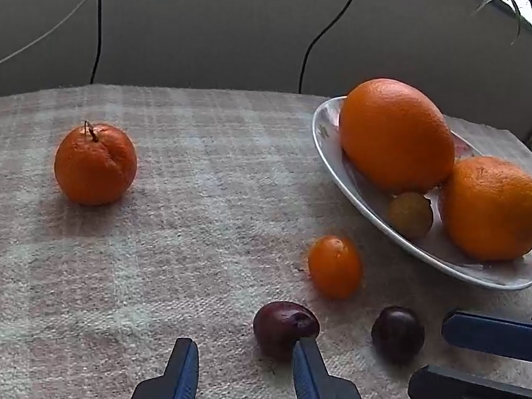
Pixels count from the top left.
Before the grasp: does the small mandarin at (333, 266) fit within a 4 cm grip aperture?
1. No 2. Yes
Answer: 2. Yes
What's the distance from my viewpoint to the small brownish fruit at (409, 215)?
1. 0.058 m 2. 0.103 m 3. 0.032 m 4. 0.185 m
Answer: 4. 0.185 m
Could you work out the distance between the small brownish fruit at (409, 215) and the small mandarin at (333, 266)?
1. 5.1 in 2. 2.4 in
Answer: 2. 2.4 in
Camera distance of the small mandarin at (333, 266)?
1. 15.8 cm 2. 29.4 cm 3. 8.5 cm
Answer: 1. 15.8 cm
